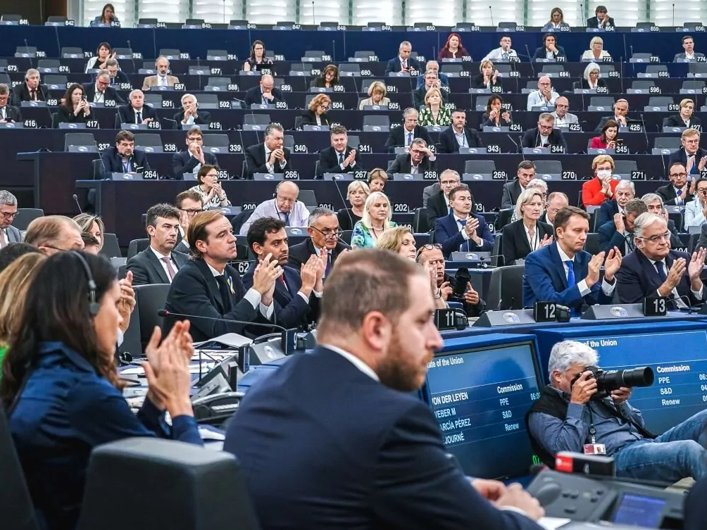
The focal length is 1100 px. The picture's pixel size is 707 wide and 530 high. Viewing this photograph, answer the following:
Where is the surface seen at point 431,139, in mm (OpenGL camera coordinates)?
(843, 1358, -11885)

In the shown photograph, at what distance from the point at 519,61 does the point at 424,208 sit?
7604mm

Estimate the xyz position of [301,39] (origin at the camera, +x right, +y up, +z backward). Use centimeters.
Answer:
(-78, 341, -1662)

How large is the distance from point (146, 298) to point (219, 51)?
11306 millimetres

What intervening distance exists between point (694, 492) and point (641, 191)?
30.2 feet

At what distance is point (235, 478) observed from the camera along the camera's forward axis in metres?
1.71

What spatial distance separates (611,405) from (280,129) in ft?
21.8

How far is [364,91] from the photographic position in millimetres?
13904

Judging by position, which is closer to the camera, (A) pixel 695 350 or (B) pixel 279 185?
(A) pixel 695 350

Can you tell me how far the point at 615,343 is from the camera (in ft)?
14.7

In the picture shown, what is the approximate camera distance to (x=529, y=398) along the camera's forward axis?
4189 mm

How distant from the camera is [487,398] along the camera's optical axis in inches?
158

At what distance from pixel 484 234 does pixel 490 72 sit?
6.39 meters

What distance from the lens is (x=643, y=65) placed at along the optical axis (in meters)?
15.4

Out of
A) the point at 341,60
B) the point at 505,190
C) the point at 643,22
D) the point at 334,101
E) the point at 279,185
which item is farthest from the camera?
the point at 643,22

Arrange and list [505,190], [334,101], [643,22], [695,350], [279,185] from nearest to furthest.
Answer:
[695,350]
[279,185]
[505,190]
[334,101]
[643,22]

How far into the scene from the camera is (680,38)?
16.6 m

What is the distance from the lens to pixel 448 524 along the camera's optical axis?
1.81m

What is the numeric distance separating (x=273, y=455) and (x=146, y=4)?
18.9 m

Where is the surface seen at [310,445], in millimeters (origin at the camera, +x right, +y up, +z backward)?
(-73, -303, -1847)

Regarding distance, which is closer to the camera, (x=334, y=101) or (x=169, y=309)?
(x=169, y=309)

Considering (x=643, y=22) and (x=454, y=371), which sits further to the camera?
(x=643, y=22)

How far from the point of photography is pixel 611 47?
16586 mm
